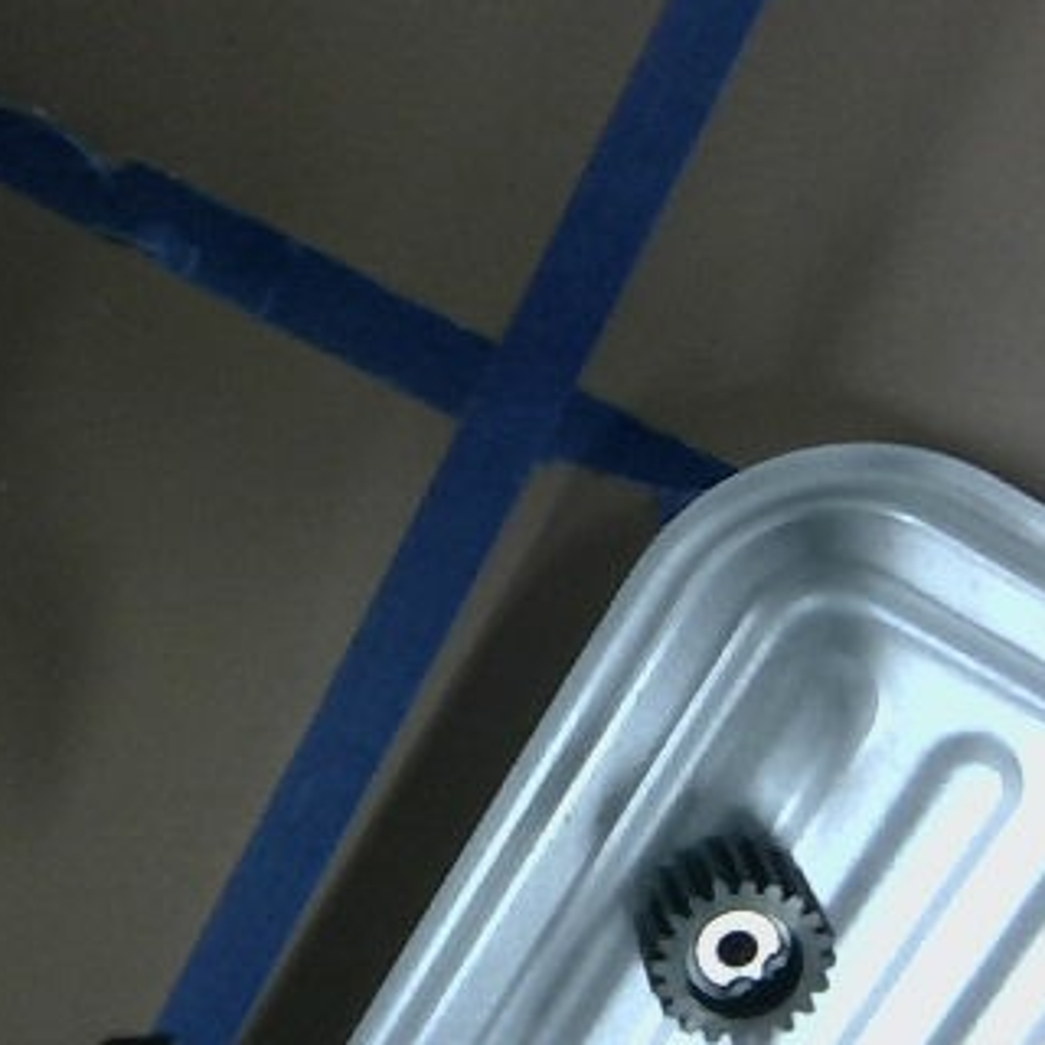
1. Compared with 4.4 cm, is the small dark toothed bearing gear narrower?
yes
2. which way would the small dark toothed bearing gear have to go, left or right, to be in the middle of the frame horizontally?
left
